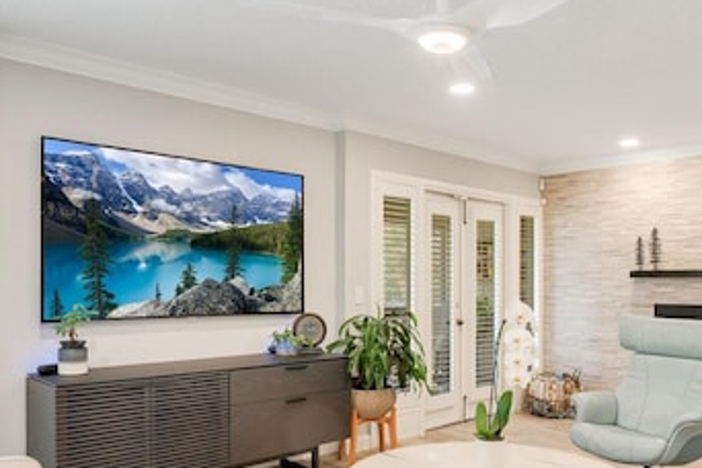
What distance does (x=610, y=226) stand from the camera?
606 centimetres

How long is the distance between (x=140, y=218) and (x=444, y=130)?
2.52 m

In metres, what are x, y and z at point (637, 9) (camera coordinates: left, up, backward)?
(-1.26, 0.98, -2.88)

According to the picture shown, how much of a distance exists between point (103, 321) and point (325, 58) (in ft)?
6.22

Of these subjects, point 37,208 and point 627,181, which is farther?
point 627,181

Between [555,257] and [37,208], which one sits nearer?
[37,208]

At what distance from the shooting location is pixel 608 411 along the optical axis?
12.2 feet

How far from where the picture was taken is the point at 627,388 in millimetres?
3824

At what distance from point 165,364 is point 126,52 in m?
1.72

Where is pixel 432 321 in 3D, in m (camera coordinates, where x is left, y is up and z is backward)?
(-0.69, -0.74, -5.44)

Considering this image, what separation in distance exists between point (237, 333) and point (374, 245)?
1.26 metres

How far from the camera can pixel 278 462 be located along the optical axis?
14.3 ft

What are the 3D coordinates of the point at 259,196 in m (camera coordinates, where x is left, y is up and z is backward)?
(0.59, 0.24, -4.43)

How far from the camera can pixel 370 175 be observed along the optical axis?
4988 millimetres

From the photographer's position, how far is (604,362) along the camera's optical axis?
234 inches

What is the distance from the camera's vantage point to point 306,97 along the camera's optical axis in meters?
4.43

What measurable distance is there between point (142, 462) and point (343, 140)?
8.52ft

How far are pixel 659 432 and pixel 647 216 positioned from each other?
280 cm

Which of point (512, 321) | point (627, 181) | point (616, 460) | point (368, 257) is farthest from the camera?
point (627, 181)

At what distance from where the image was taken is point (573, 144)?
569cm

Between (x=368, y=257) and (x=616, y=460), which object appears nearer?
(x=616, y=460)

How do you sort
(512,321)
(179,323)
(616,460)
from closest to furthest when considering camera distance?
(512,321) → (616,460) → (179,323)

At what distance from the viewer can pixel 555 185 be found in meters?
6.53
